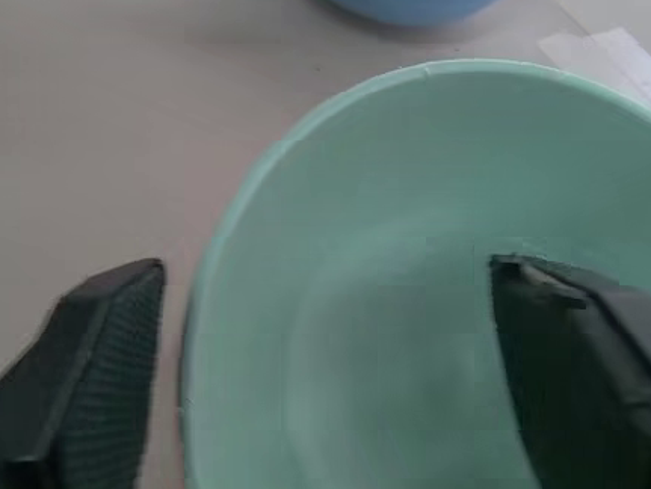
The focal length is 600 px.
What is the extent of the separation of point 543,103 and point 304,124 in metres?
0.05

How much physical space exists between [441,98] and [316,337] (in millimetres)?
61

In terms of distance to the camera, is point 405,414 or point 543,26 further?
point 543,26

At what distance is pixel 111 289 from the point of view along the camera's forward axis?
7.9 cm

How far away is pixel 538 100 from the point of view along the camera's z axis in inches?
4.95

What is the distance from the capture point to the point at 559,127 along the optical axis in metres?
0.13

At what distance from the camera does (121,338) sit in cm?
7.6

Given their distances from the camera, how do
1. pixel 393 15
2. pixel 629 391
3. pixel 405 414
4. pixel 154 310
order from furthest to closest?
pixel 393 15
pixel 405 414
pixel 154 310
pixel 629 391

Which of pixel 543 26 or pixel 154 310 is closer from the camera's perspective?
pixel 154 310

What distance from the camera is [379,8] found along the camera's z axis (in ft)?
0.76

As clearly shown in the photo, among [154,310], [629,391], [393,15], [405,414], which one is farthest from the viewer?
[393,15]

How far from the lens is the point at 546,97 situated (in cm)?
12.5

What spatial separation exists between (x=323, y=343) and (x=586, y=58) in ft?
0.73

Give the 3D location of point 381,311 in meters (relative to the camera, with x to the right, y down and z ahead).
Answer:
(0.013, 0.017, 0.150)

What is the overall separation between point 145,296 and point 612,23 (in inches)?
12.14

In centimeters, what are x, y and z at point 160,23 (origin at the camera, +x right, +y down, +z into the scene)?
(-6.8, -9.2, 23.8)

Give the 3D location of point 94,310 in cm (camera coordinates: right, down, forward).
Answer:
(-2.9, 0.8, 7.3)

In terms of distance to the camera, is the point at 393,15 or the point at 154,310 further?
the point at 393,15

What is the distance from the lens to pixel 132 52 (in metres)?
0.23

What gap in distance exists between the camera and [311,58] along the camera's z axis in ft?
0.82

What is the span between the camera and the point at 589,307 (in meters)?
0.08

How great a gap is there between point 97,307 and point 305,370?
74mm

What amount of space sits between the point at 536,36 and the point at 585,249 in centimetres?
18.3
